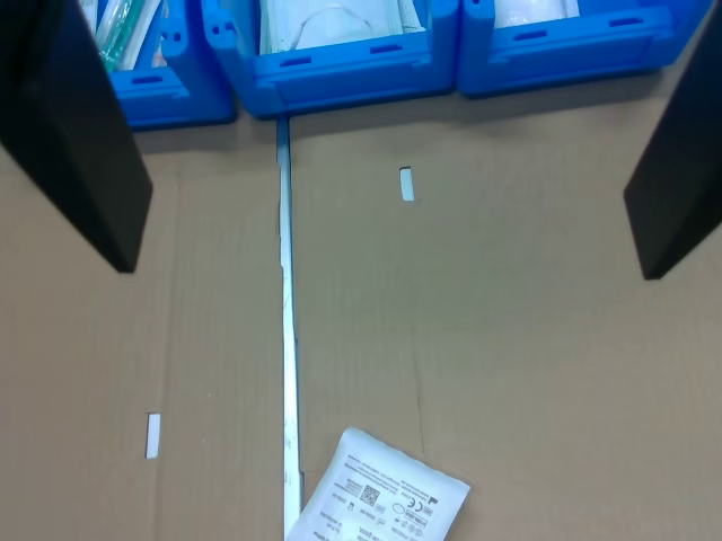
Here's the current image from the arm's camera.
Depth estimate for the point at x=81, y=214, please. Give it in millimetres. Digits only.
99
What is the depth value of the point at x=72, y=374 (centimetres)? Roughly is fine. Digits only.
45
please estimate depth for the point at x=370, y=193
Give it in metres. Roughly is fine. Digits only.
0.48
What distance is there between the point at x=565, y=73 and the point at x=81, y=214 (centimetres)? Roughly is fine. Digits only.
43
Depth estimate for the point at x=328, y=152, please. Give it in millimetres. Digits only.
497
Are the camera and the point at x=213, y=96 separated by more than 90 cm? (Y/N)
N
